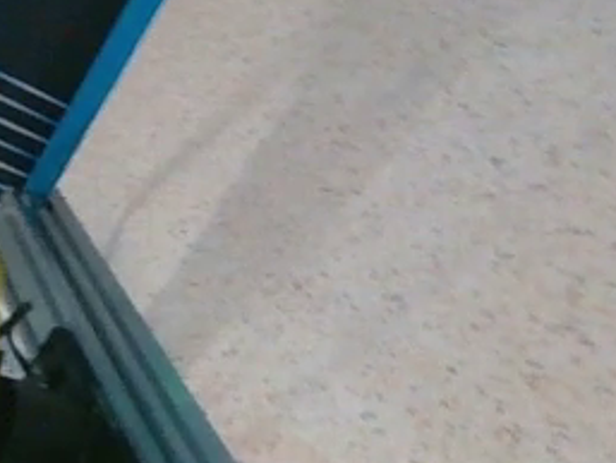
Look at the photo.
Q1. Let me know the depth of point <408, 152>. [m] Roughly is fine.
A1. Point <408, 152> sits about 0.47 metres away.

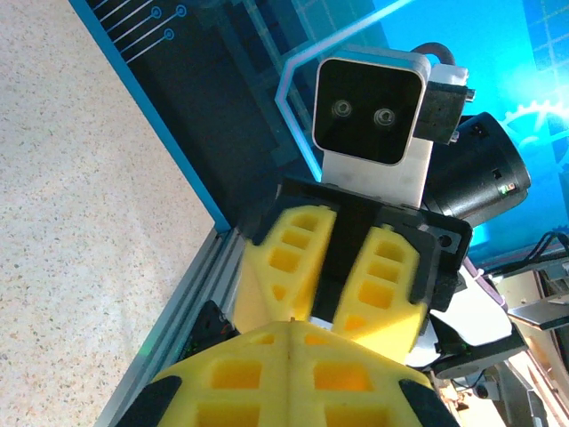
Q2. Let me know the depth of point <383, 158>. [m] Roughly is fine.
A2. Point <383, 158> sits about 0.15 metres away.

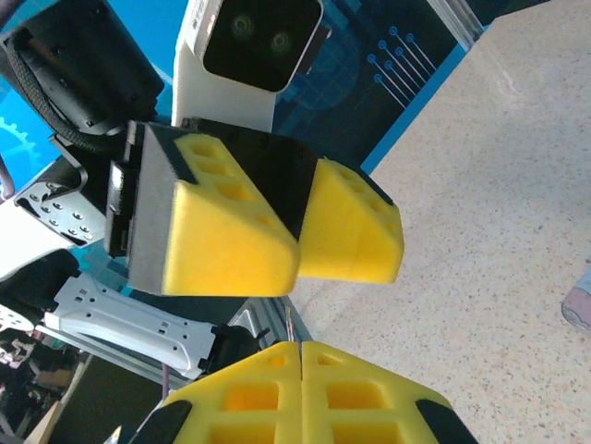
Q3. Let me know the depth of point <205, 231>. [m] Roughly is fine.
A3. Point <205, 231> sits about 0.10 metres away.

